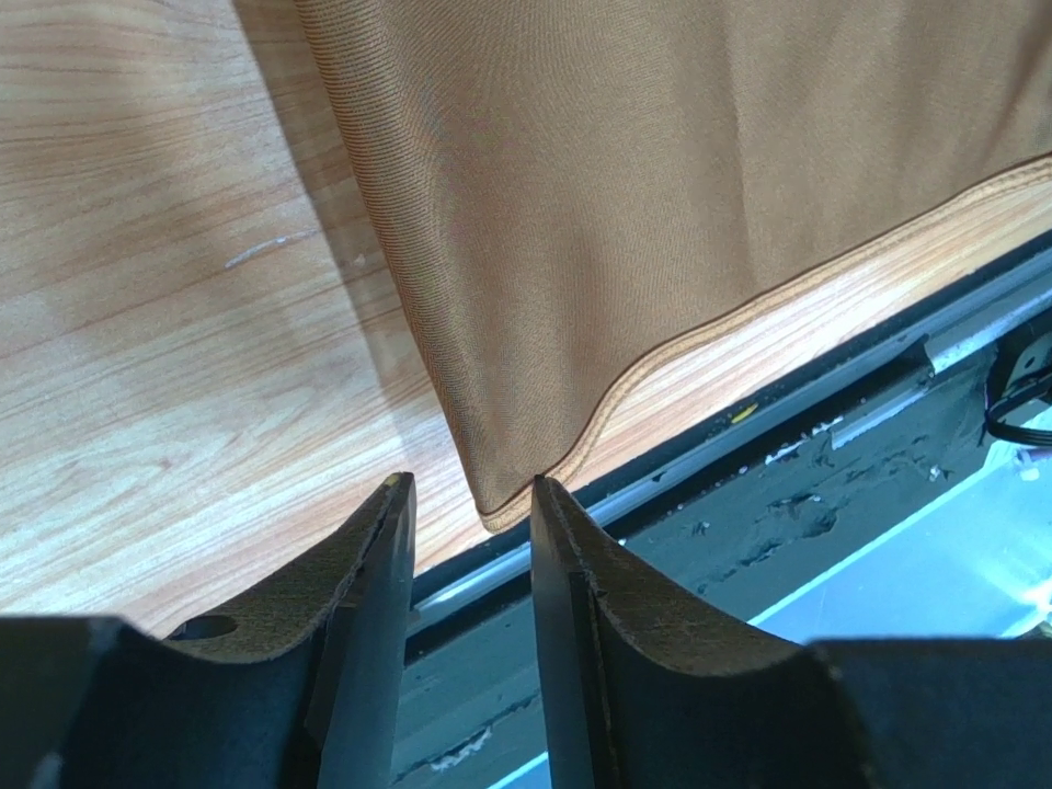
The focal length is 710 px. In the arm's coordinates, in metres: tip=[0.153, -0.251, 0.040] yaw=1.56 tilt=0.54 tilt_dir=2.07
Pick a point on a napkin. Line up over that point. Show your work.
Napkin: pixel (688, 197)
Going straight down, the gripper lands at: (405, 400)
Offset right in the image ≈ 0.078 m
Offset up in the image ≈ 0.040 m
Image right, in the arm's axes = (cos(yaw), sin(yaw)) = (cos(1.56), sin(1.56)) = (0.011, 1.000)
Image up, in the arm's axes = (-sin(yaw), cos(yaw)) = (-1.000, 0.011)
Move = offset right × image right + offset up × image up = 0.078 × (0.011, 1.000) + 0.040 × (-1.000, 0.011) = (-0.039, 0.078) m
New position = tip + move = (0.153, -0.251) + (-0.039, 0.078) = (0.114, -0.173) m
Distance to move = √((-0.039)² + 0.078²) = 0.087 m
Lined up to begin with (within 0.02 m)? 0.087 ≥ 0.02, so no
